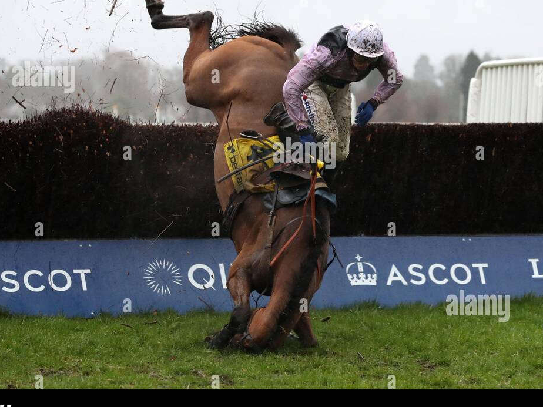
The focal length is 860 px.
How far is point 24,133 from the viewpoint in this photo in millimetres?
9199

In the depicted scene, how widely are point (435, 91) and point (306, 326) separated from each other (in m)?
27.3

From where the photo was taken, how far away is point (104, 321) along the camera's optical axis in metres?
8.25

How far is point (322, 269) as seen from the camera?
673 cm

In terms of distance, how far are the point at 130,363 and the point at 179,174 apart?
337 centimetres

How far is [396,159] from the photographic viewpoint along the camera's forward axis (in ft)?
33.2

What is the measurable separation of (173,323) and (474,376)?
3061 millimetres

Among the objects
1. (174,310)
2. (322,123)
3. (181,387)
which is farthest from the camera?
(174,310)

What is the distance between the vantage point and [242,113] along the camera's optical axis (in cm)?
717

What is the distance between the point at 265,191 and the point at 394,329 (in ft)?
6.37

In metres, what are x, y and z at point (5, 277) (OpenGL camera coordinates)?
(-2.61, -0.72, -8.60)

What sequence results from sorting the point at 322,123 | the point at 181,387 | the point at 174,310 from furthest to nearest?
the point at 174,310
the point at 322,123
the point at 181,387

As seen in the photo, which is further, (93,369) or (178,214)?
(178,214)

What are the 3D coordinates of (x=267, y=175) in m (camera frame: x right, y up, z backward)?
(-0.03, 0.23, -6.95)

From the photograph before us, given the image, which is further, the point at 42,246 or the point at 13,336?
the point at 42,246

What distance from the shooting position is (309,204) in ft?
21.9

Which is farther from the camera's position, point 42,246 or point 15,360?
point 42,246

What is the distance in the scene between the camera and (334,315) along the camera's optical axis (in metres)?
8.51

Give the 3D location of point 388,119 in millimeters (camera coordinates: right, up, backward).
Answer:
(3841, 2753, -28140)

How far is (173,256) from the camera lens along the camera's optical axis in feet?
29.3

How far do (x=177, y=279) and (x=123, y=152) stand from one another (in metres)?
1.55

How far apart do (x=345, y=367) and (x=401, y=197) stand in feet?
13.7
